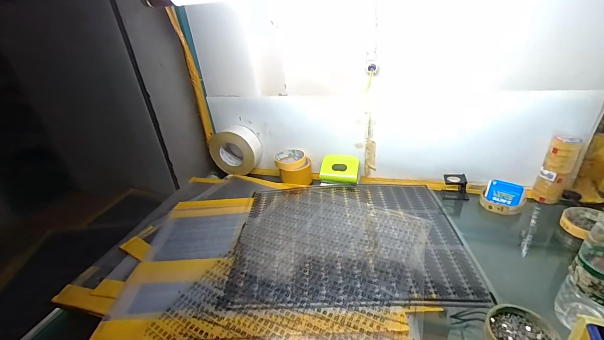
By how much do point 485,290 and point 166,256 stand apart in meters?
0.598

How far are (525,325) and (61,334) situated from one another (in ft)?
2.496

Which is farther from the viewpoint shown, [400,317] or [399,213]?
[399,213]

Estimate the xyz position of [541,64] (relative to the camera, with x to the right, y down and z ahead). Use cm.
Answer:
(59.5, -26.3, 74.1)

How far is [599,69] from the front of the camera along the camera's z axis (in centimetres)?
67.0

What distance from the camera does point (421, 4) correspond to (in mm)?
766

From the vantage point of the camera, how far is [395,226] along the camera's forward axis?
62.1cm

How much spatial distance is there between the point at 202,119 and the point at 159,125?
27.9 centimetres

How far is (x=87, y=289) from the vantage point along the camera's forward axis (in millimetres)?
568

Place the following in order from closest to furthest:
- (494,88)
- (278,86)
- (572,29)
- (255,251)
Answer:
(255,251) < (572,29) < (494,88) < (278,86)

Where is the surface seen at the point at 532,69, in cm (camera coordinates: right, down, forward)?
(58.5, -25.6, 75.5)

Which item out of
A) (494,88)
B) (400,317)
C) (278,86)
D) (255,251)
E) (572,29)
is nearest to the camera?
(400,317)

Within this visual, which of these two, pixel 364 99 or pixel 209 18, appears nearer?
pixel 209 18

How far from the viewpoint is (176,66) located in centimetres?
100.7

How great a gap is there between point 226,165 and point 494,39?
804mm

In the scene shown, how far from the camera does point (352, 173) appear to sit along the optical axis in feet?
2.528

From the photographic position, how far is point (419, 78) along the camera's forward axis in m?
0.864

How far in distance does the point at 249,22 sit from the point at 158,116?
0.470 m

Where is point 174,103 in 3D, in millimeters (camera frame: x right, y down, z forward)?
(-449, -236, 1053)

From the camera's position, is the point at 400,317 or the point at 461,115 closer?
the point at 400,317

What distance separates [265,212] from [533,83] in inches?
29.75

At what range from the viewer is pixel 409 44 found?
2.695 feet

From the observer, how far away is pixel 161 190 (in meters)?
1.513
